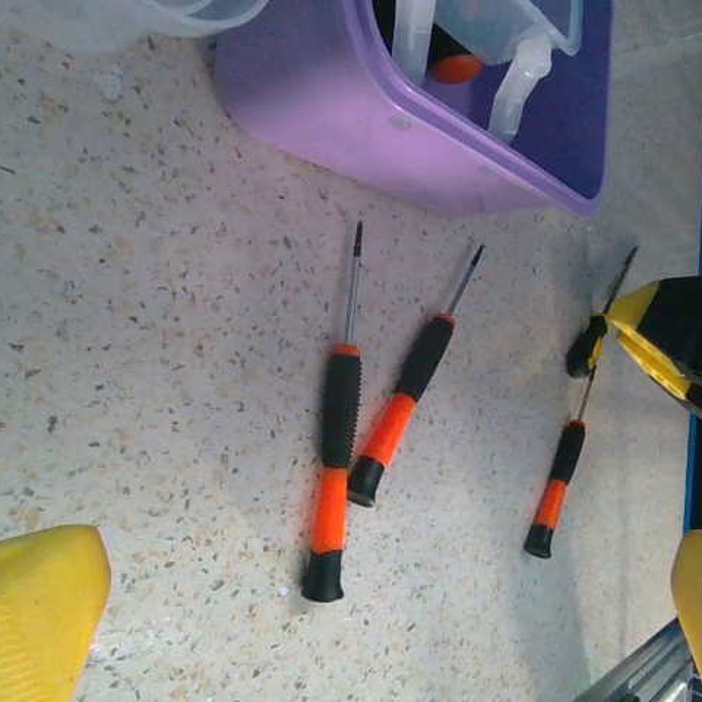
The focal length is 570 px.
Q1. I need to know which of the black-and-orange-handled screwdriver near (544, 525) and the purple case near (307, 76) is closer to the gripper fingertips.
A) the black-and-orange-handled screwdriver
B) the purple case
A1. B) the purple case

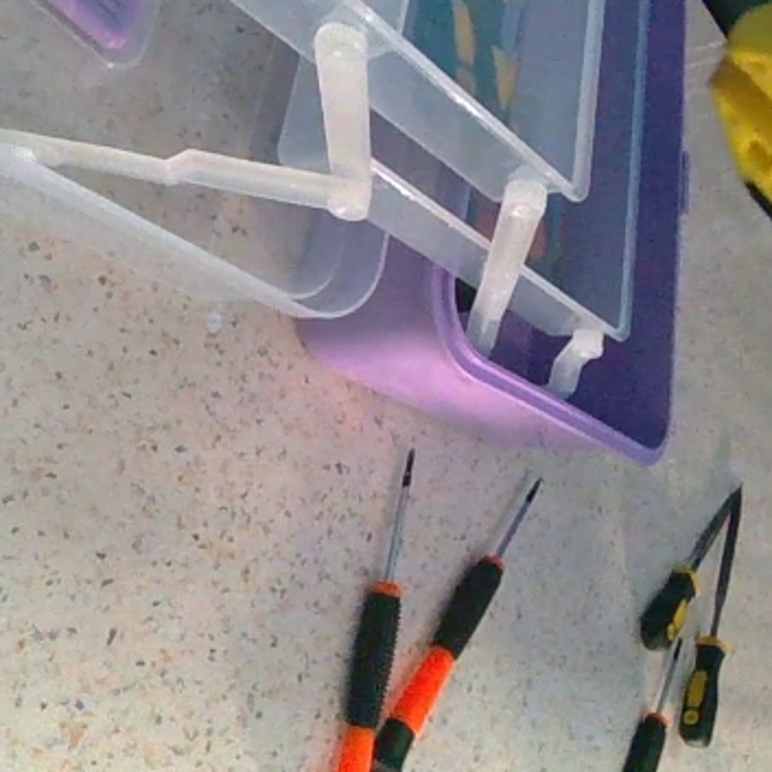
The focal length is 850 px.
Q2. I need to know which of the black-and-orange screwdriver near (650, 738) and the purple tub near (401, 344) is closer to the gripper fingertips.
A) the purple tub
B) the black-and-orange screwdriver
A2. A) the purple tub

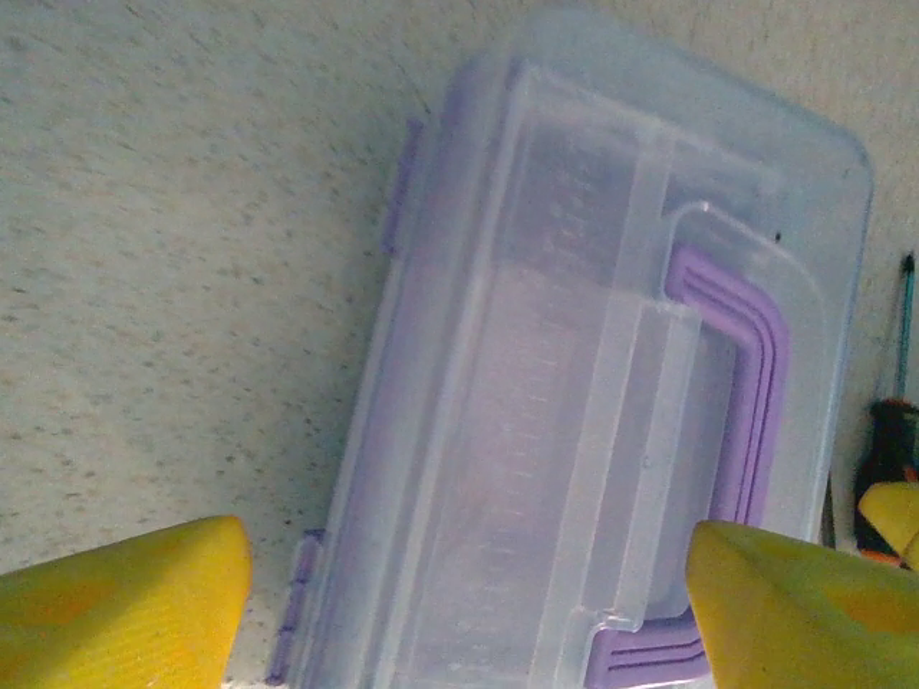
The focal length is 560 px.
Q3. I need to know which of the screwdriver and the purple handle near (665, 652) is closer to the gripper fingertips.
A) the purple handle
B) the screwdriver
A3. A) the purple handle

